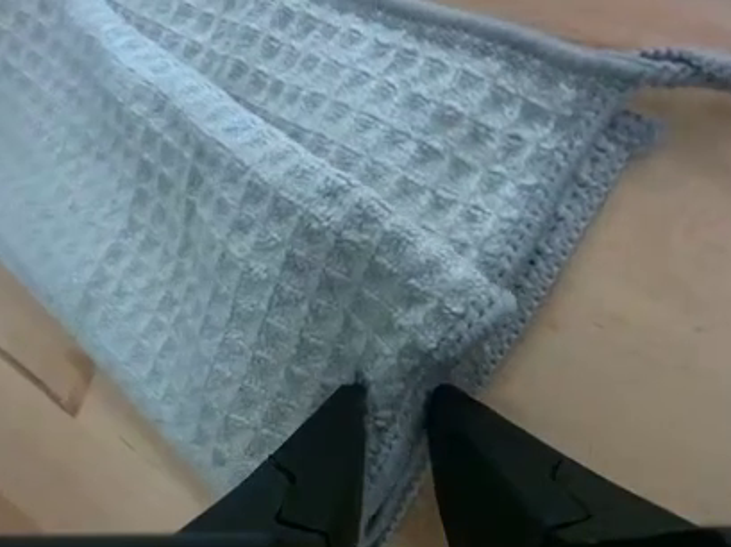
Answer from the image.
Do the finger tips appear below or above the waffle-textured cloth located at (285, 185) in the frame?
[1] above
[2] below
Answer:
2
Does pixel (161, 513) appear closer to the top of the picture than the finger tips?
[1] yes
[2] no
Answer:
2
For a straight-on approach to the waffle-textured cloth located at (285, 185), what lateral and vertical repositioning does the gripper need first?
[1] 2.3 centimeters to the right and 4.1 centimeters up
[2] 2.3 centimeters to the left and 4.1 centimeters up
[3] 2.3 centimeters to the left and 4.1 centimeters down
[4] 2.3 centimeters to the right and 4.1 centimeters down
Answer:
2
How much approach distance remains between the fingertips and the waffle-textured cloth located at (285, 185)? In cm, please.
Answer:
1.8 centimeters.
